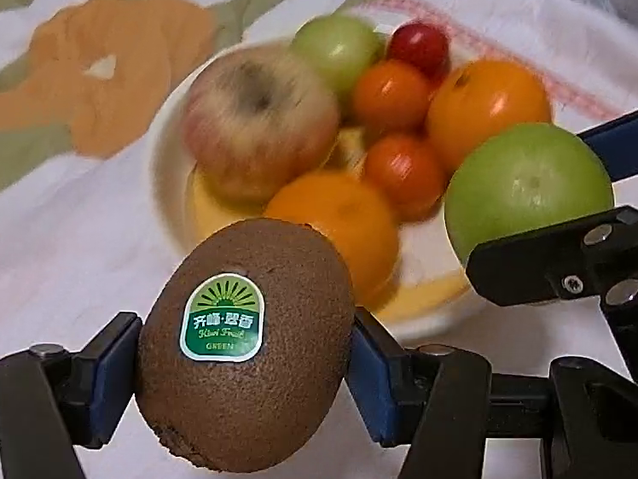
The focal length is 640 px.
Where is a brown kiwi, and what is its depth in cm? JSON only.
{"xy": [237, 410], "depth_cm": 12.6}
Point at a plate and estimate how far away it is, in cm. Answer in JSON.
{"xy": [417, 294], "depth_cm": 27.2}
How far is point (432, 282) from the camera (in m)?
0.28
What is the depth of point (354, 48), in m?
0.32
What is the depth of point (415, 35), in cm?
32.1
